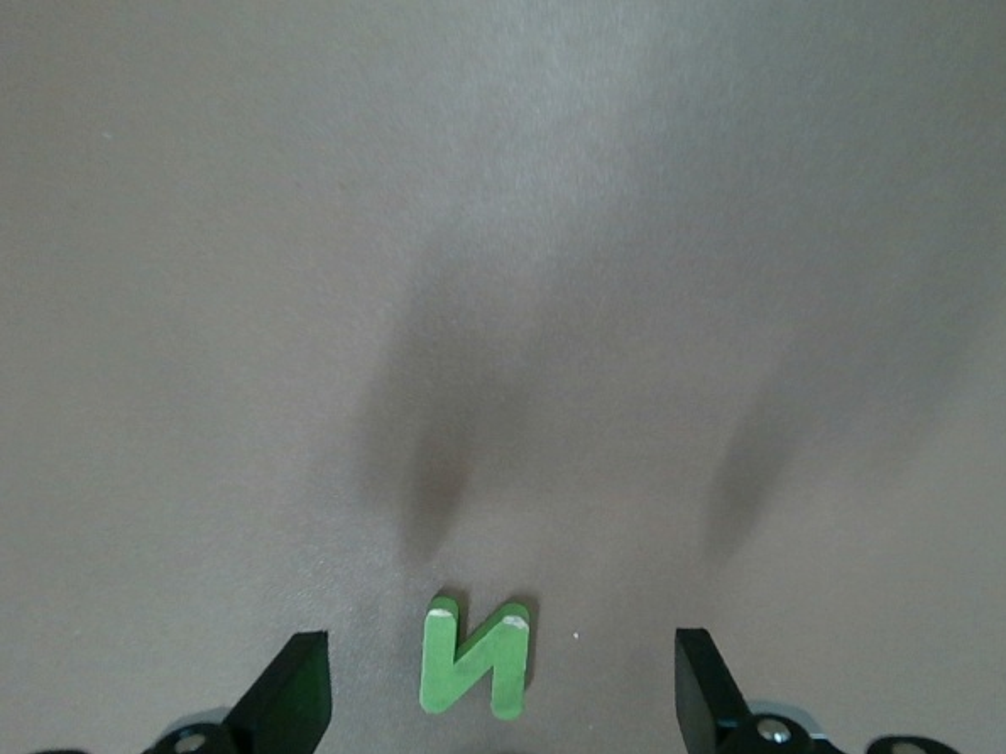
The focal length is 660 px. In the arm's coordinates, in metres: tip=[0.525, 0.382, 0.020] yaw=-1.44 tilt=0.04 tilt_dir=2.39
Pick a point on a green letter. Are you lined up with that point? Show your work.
Green letter: at (497, 650)
Where the gripper would land: (509, 603)
Gap right in the picture: about -0.003 m
Gap up in the picture: about -0.014 m
Picture right, in the arm's axes = (cos(yaw), sin(yaw)) = (cos(-1.44), sin(-1.44)) = (0.130, -0.991)
Picture up, in the arm's axes = (-sin(yaw), cos(yaw)) = (0.991, 0.130)
Move = gap right * picture right + gap up * picture up = -0.003 * (0.130, -0.991) + (-0.014) * (0.991, 0.130) = (-0.014, 0.001) m
Goal = tip + move = (0.525, 0.382) + (-0.014, 0.001) = (0.511, 0.383) m
Distance to move = sqrt((-0.014)^2 + 0.001^2) = 0.014 m
Lined up (within 0.02 m)? 0.014 < 0.02, so yes
